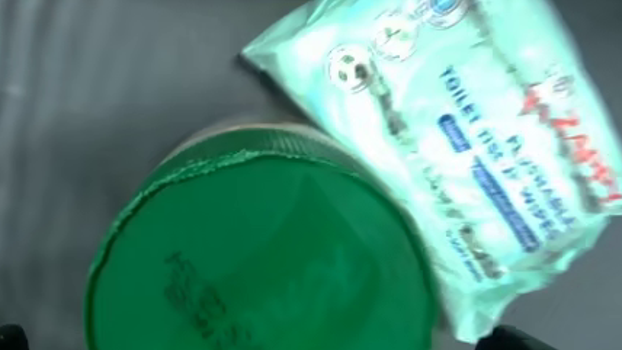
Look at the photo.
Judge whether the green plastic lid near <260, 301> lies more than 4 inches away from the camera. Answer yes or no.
No

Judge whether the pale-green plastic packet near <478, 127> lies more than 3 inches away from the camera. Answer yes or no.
Yes

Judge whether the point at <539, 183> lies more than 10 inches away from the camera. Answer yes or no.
No

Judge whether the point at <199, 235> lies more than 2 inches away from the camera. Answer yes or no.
Yes

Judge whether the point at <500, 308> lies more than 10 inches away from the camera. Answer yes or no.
No

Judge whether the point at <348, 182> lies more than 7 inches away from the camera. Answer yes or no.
No

